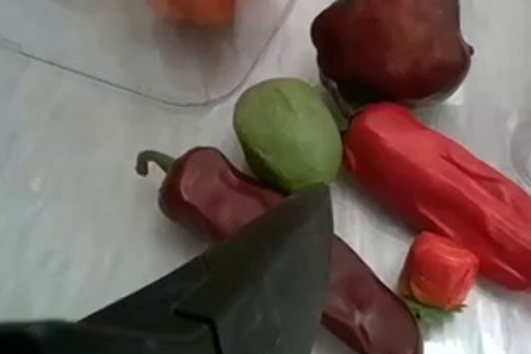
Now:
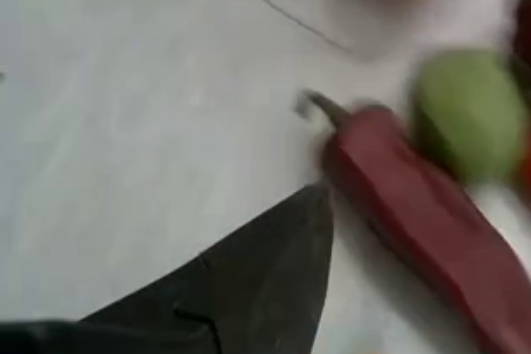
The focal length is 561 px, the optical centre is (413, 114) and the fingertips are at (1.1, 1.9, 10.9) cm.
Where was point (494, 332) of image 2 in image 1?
[346, 319]
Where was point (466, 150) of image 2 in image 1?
[288, 168]
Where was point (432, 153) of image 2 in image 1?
[264, 178]
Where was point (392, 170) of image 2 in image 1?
[226, 201]
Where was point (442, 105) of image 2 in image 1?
[261, 134]
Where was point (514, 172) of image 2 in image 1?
[341, 178]
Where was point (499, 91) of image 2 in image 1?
[312, 111]
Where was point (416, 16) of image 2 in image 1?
[237, 60]
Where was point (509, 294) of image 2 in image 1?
[354, 283]
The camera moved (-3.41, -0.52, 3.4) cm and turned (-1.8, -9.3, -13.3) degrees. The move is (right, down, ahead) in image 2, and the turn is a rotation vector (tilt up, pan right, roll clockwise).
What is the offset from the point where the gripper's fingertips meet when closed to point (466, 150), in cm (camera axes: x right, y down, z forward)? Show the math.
Match in image 1: (288, 168)
Lens distortion: small
Corrected for the turn = (288, 168) rotated by (1.8, 9.3, 13.3) degrees = (374, 130)
Disparity in x = 374 - 466 = -92 px
Pixels from centre = 374 - 413 = -39 px
Depth = (focal length * move right - pixels from centre * move ahead) / disparity = (561 * (-3.41) - (-39) * 3.4) / (-92) = (-1913.01 - (-132.6)) / (-92) = -1780.41 / (-92) = 19.4 cm
Right of the camera = (x - centre x) * depth / focal length = (466 - 413) * 19.4 / 561 = 1.8 cm
Down from the camera = (y - centre y) * depth / focal length = (150 - 114) * 19.4 / 561 = 1.2 cm
Offset = (right, down, depth) - fingertips = (1.8, 1.2, 19.4) - (1.1, 1.9, 10.9) = (0.7, -0.7, 8.5) cm
Would closing now pinch that exact spot? no
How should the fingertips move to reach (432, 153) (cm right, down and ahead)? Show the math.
Match in image 1: (264, 178)
Lens distortion: small
Corrected for the turn = (264, 178) rotated by (1.8, 9.3, 13.3) degrees = (349, 134)
Disparity in x = 349 - 432 = -83 px
Pixels from centre = 349 - 413 = -64 px
Depth = (focal length * move right - pixels from centre * move ahead) / disparity = (561 * (-3.41) - (-64) * 3.4) / (-83) = (-1913.01 - (-217.6)) / (-83) = -1695.41 / (-83) = 20.4 cm
Right of the camera = (x - centre x) * depth / focal length = (432 - 413) * 20.4 / 561 = 0.7 cm
Down from the camera = (y - centre y) * depth / focal length = (153 - 114) * 20.4 / 561 = 1.4 cm
Offset = (right, down, depth) - fingertips = (0.7, 1.4, 20.4) - (1.1, 1.9, 10.9) = (-0.4, -0.5, 9.5) cm
Would closing now pinch that exact spot? no
